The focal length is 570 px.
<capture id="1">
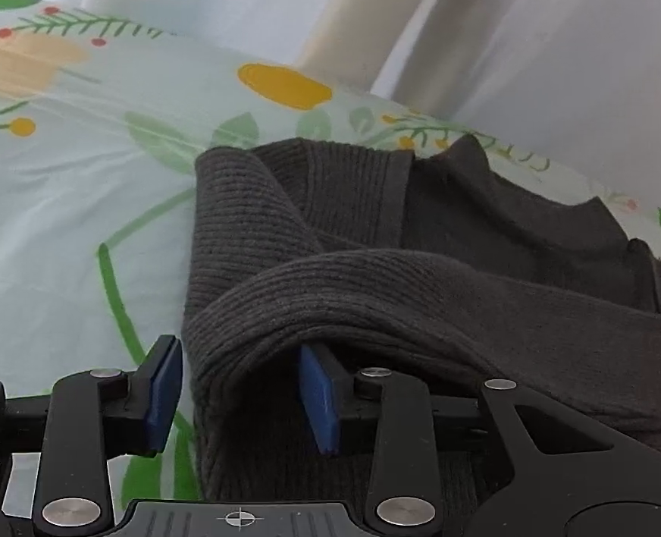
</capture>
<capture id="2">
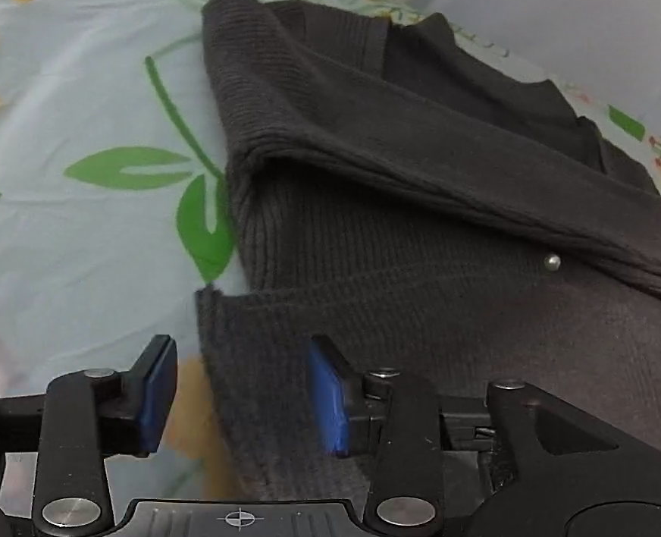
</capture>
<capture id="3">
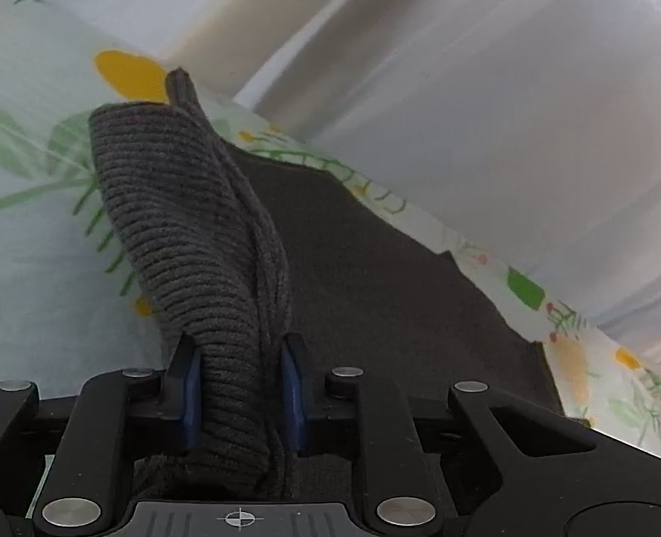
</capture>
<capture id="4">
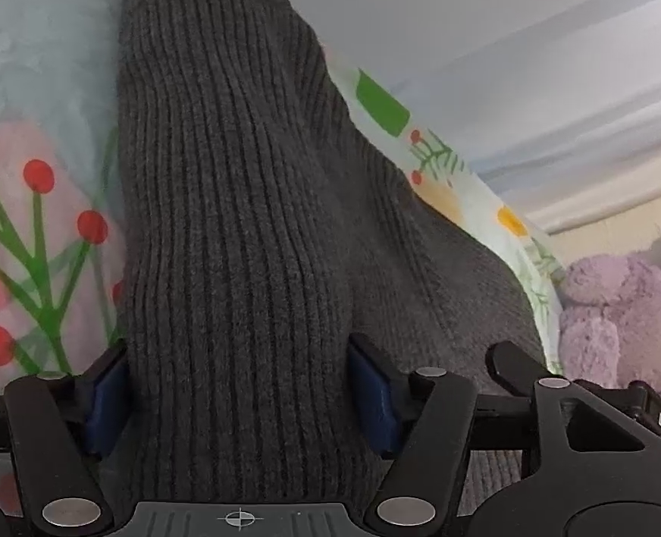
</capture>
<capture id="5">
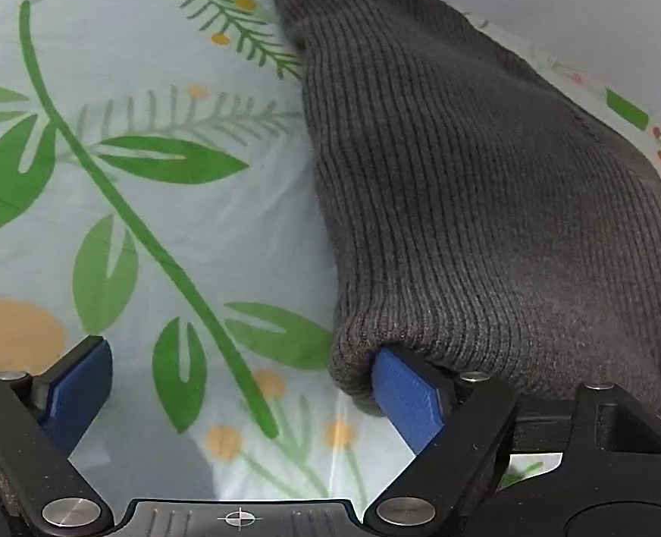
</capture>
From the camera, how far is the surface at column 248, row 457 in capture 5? About 16.5 centimetres from the camera.
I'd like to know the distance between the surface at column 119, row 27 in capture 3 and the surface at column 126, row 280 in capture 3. Around 19.6 centimetres.
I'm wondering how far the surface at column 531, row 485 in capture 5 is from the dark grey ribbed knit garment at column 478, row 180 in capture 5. approx 16.0 centimetres
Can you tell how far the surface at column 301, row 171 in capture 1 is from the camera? I'd say 29.1 centimetres.
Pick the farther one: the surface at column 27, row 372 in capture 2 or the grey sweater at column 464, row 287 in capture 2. The grey sweater at column 464, row 287 in capture 2 is more distant.
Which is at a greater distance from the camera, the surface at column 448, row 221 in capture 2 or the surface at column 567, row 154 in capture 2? the surface at column 567, row 154 in capture 2
